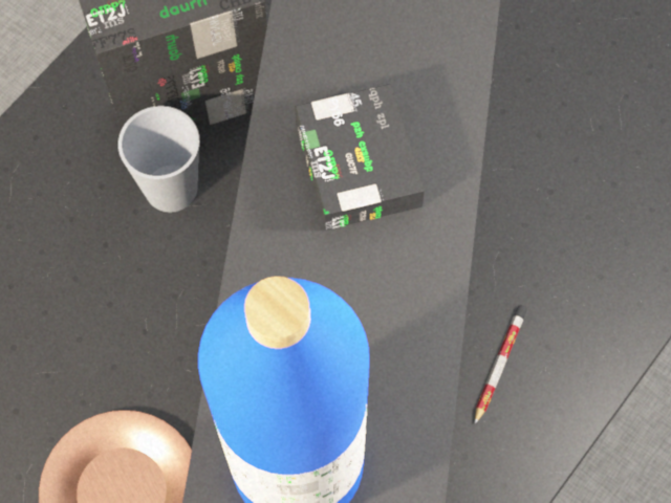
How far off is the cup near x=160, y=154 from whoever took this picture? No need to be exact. 1.4 m
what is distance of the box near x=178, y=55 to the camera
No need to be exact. 1.3 m
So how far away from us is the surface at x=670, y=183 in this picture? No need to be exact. 1.4 m
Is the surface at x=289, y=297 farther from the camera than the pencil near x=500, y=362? No
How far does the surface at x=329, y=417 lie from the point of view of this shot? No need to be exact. 0.7 m
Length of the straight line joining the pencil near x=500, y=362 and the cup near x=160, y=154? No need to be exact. 0.4 m
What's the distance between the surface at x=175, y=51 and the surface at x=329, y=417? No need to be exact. 0.6 m
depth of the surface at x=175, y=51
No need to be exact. 1.3 m
